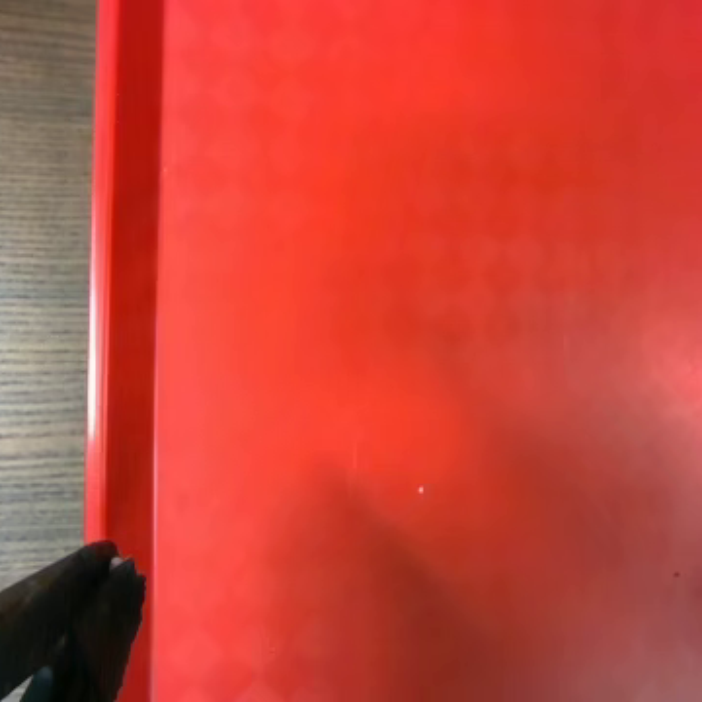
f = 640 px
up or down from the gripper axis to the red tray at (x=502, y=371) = down
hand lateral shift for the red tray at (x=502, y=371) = right 0.8 inches
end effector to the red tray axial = 4.7 inches
